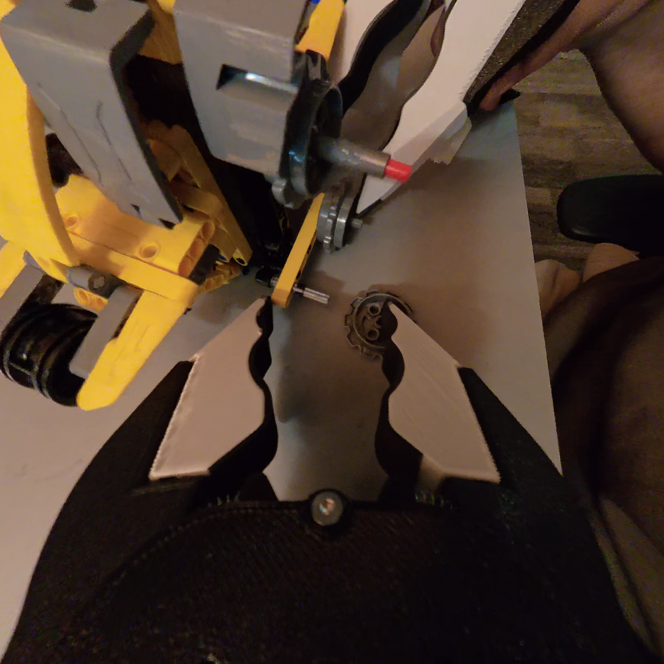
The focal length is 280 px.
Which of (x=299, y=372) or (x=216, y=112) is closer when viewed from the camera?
(x=216, y=112)

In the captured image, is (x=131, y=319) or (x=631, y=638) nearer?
(x=631, y=638)

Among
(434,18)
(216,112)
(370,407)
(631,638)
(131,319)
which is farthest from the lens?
(434,18)

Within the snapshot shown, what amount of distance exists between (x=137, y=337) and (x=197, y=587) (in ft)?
0.224

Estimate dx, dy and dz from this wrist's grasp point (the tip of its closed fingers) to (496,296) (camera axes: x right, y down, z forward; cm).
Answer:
(9.7, -0.7, 1.2)

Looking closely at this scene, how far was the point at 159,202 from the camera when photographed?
72 millimetres

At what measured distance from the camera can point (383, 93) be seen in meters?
0.173

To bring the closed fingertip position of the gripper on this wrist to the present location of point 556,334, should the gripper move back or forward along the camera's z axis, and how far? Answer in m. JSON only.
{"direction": "forward", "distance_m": 0.085}

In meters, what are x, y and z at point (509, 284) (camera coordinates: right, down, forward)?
(0.106, -0.029, 0.166)

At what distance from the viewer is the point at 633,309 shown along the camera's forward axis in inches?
7.97

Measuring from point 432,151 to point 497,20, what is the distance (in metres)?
0.045

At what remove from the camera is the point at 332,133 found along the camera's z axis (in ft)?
0.317

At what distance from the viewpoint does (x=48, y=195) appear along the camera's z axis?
67 millimetres

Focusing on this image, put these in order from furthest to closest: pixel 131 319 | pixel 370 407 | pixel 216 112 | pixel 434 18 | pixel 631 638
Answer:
pixel 434 18 > pixel 370 407 > pixel 131 319 > pixel 216 112 > pixel 631 638

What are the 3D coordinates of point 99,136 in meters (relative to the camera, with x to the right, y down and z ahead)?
(-0.051, -0.043, 0.061)

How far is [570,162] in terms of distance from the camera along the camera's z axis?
3.573 feet

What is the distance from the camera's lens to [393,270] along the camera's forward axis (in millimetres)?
170

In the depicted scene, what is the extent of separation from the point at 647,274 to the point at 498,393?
0.637ft

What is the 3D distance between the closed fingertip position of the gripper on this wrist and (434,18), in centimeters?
26.9

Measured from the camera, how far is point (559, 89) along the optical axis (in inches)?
47.26

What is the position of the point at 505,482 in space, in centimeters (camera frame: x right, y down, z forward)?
(3.8, 3.3, 6.1)

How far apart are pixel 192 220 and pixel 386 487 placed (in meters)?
0.144

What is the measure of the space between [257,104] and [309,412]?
0.127 metres

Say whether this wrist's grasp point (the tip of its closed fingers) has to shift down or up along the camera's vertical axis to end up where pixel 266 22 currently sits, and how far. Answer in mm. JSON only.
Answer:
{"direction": "up", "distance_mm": 47}

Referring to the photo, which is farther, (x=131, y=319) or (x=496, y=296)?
(x=496, y=296)

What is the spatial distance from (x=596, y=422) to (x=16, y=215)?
29.8 cm

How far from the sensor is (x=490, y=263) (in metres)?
0.170
